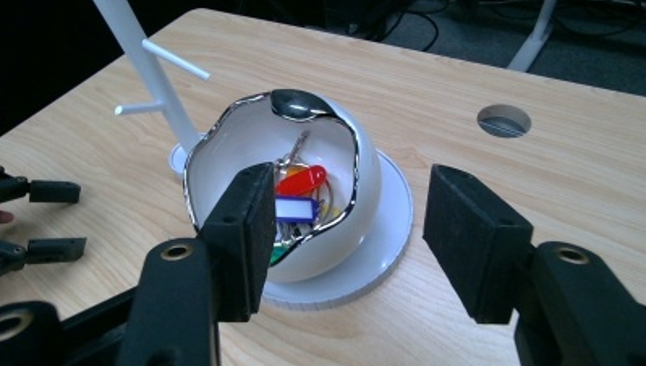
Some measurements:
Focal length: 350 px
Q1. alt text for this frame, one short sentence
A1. A black gripper reaches toward a white bowl with a wavy silver rim, holding keys and colourful tags, on a desk.

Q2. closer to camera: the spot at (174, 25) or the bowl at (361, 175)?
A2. bowl at (361, 175)

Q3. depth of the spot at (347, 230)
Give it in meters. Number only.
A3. 0.208

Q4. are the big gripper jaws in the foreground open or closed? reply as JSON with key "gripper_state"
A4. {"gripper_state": "open"}

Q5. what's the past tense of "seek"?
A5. sought

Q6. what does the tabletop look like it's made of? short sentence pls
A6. It looks like light wood or a wood-effect laminate.

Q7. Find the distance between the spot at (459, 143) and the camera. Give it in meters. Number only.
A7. 0.339

